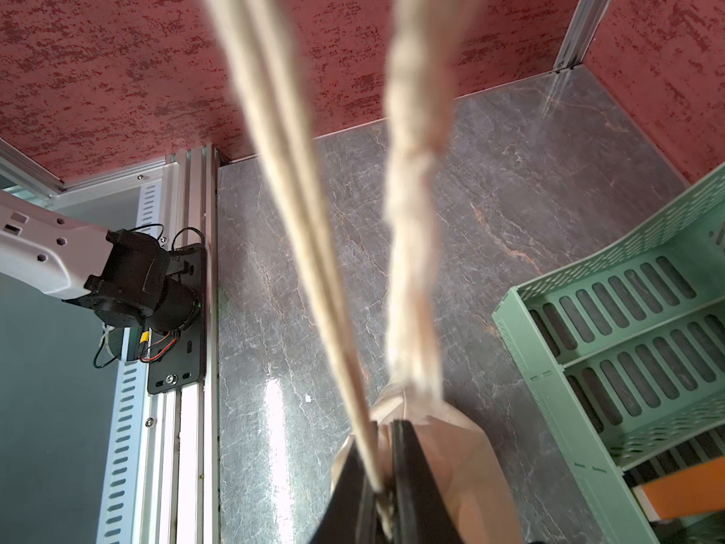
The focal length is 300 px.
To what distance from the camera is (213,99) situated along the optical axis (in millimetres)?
525

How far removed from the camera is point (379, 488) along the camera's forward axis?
0.069m

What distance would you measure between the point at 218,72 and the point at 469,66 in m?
0.446

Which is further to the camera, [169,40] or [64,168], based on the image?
[64,168]

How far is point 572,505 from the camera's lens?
299 mm

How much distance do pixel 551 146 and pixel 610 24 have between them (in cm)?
24.4

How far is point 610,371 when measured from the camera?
0.337 meters

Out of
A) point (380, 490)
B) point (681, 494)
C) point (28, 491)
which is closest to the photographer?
point (380, 490)

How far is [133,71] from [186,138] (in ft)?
0.394

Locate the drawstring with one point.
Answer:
[284,151]

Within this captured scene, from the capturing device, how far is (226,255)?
48.8 centimetres

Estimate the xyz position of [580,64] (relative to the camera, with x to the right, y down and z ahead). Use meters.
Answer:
(0.437, -0.386, 0.572)

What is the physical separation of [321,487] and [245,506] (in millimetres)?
86

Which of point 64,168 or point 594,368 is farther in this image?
point 64,168

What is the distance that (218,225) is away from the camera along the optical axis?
0.515 m

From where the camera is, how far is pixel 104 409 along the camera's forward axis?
0.417 m

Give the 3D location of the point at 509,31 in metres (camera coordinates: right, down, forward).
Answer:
(0.268, -0.405, 0.526)

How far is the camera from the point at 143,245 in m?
0.346
